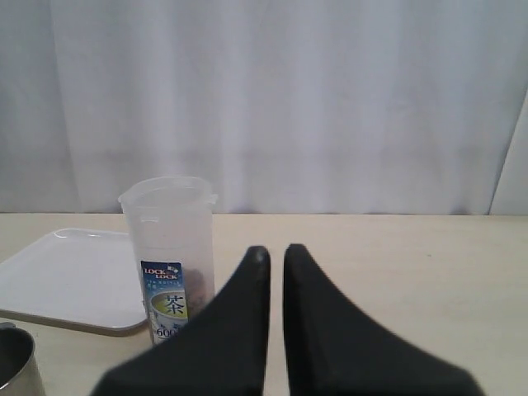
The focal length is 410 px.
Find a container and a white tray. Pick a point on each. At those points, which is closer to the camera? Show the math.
Container: pixel (167, 212), depth ~ 34.4 cm
White tray: pixel (76, 276), depth ~ 56.2 cm
Depths: 34.4 < 56.2
Closer: container
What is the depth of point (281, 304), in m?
0.494
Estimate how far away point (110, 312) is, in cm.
48.5
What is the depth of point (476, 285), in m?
0.524
